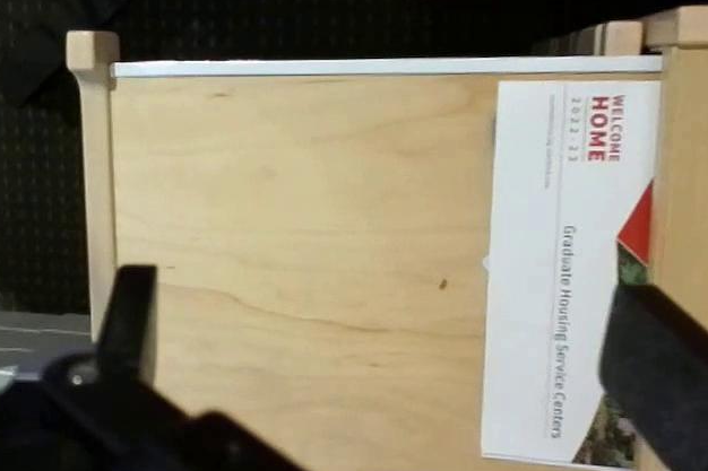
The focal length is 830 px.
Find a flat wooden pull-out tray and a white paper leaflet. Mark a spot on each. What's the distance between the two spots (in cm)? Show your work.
Flat wooden pull-out tray: pixel (307, 192), depth ≈ 49.6 cm
White paper leaflet: pixel (527, 271), depth ≈ 46.8 cm
Gap in the image plane ≈ 13.0 cm
Depth gap = 49.6 - 46.8 = 2.8 cm
Distance = √(gap in the image plane² + depth gap²) = √(13.0² + 2.8²) = 13.3 cm
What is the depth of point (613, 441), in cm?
46.8
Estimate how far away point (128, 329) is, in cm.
12.9
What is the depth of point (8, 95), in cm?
128.7
